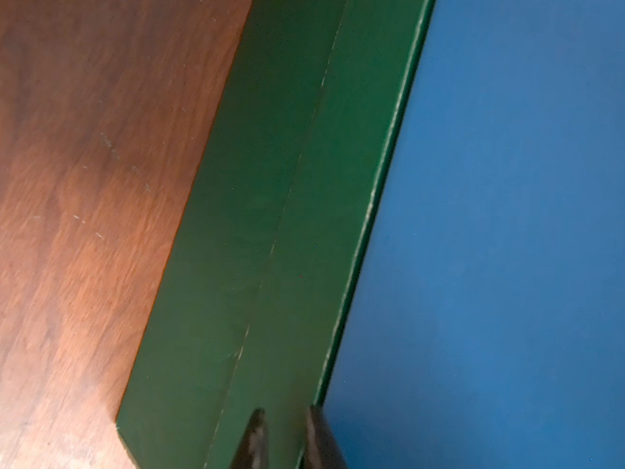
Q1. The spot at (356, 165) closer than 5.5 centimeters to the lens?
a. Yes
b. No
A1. b

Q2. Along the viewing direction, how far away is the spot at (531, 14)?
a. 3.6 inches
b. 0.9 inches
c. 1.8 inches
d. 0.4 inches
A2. a

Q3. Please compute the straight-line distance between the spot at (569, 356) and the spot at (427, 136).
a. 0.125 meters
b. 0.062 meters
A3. b

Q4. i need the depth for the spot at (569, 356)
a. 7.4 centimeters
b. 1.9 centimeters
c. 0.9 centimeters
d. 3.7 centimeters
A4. a

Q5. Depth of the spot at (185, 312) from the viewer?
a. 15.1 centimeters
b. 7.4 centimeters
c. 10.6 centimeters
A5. a

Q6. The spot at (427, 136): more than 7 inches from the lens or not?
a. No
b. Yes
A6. a

